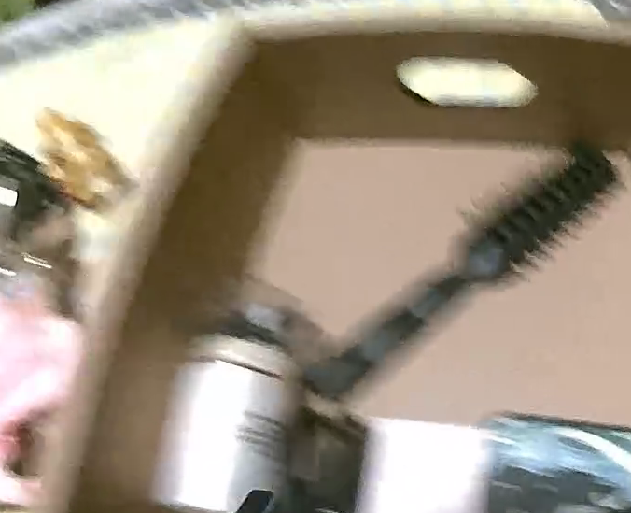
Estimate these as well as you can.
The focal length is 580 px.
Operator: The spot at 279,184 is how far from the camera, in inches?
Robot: 12.8 inches
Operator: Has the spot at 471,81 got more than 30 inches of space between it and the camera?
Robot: no
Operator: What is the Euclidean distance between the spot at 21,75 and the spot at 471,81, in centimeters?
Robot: 46.4 centimeters
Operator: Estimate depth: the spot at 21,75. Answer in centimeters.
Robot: 52.1 centimeters
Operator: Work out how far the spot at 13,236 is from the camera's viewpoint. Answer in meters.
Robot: 0.321 meters
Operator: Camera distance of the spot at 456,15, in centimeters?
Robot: 25.3 centimeters
